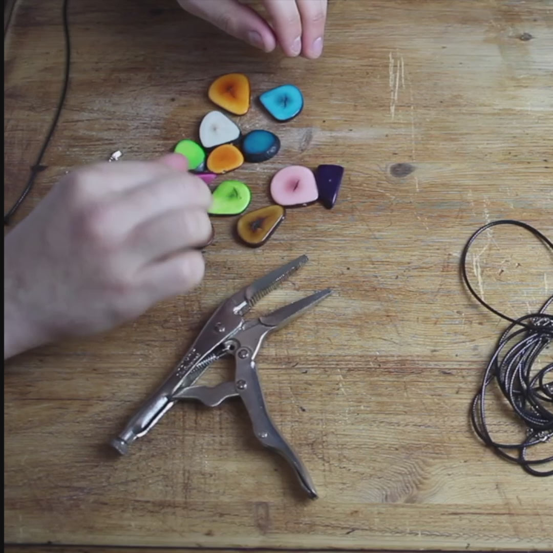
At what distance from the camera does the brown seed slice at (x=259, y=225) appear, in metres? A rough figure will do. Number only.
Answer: 0.61
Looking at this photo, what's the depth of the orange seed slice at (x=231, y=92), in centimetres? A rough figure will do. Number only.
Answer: 66
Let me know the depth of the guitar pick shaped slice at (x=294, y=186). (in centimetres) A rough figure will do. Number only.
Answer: 63
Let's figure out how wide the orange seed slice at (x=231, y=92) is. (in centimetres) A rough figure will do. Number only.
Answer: 3
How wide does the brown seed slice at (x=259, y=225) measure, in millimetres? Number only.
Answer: 19
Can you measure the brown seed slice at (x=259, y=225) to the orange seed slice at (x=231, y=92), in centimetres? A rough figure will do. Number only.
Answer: 10
